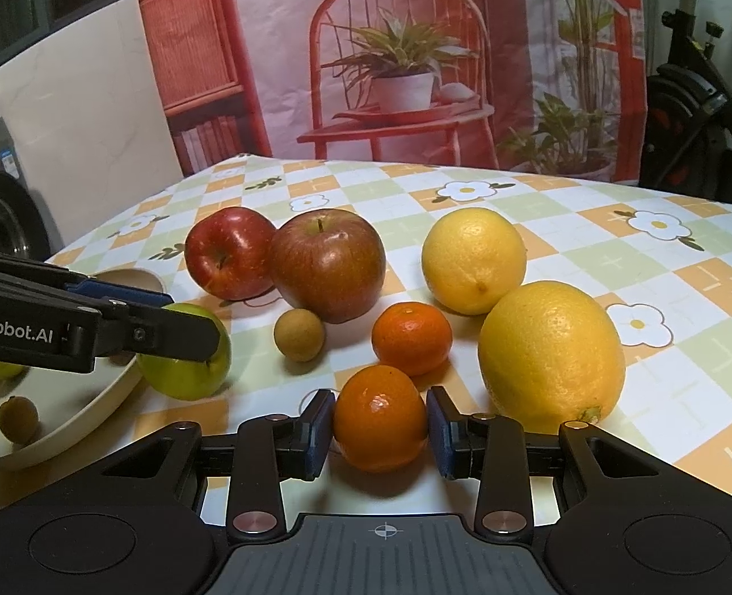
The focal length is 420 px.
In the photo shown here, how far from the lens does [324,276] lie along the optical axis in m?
0.212

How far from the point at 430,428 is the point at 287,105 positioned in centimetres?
86.3

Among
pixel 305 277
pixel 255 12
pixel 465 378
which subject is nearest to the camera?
pixel 465 378

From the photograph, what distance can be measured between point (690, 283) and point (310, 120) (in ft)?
2.706

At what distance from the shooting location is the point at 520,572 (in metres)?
0.044

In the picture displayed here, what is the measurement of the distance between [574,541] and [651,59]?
4.532 feet

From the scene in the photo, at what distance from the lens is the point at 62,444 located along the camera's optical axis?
0.529ft

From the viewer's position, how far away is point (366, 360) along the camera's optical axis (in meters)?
0.212

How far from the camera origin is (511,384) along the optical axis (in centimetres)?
13.7

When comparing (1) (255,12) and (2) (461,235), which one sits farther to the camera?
(1) (255,12)

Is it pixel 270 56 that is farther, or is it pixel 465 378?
pixel 270 56

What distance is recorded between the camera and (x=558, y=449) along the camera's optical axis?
83mm

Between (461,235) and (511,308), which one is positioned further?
(461,235)

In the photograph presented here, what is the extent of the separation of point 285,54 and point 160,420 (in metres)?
0.817

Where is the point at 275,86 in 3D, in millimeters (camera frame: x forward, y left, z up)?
(809, 195, 447)

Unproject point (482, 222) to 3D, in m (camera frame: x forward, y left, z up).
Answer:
(0.205, -0.058, 0.038)

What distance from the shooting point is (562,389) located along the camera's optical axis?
12.3 cm

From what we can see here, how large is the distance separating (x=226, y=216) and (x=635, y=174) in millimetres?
1239

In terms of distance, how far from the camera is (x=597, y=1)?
0.766m

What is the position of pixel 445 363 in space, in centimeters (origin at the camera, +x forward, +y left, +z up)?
(20.1, -3.8, -3.2)

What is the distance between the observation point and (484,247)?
0.198m

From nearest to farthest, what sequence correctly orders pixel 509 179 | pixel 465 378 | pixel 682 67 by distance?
pixel 465 378
pixel 509 179
pixel 682 67

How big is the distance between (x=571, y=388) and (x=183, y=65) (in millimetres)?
924
